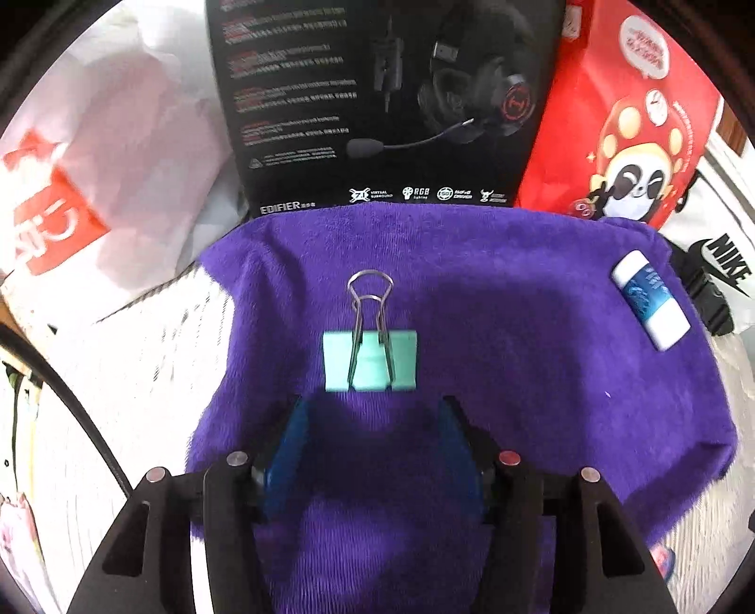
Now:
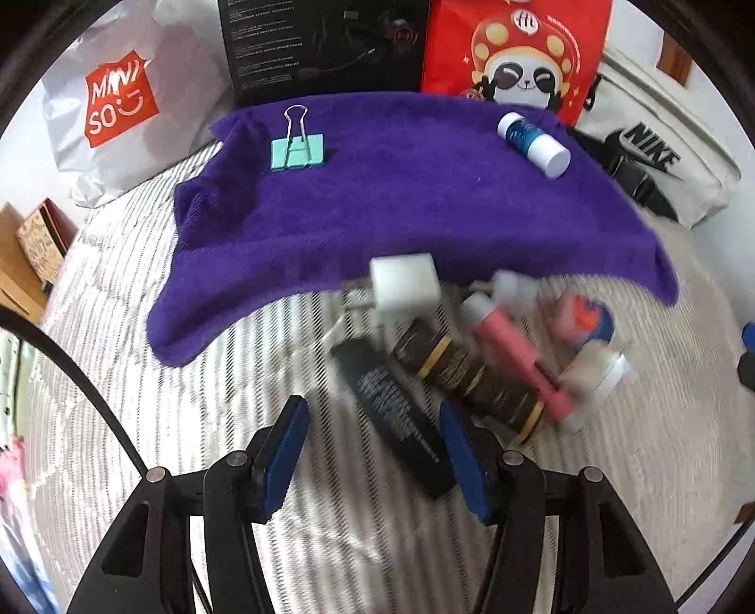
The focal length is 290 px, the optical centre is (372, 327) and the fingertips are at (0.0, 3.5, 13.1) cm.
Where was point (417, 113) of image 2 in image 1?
[528, 245]
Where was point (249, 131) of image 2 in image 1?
[272, 283]
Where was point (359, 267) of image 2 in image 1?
out of view
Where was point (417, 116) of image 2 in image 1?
[527, 250]
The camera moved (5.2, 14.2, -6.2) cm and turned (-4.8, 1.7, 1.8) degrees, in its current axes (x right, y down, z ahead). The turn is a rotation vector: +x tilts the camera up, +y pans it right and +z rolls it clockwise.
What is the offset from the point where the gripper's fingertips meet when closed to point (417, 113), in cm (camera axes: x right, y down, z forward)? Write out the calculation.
In image 1: (528, 245)
Lens distortion: too large to triangulate
Depth ≈ 22.7 cm
Right of the camera ≈ 4.5 cm
Down from the camera ≈ -21.3 cm
From the fingertips = (right, down, depth) − fingertips = (4.5, -21.3, 22.7) − (0.0, 3.5, 13.1) = (4.5, -24.8, 9.6) cm
Between the fingers? no
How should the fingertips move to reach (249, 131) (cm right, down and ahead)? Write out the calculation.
In image 1: (272, 283)
Lens distortion: too large to triangulate
Depth ≈ 19.5 cm
Right of the camera ≈ -10.9 cm
Down from the camera ≈ -17.3 cm
From the fingertips = (right, down, depth) − fingertips = (-10.9, -17.3, 19.5) − (0.0, 3.5, 13.1) = (-10.9, -20.8, 6.4) cm
Between the fingers? no
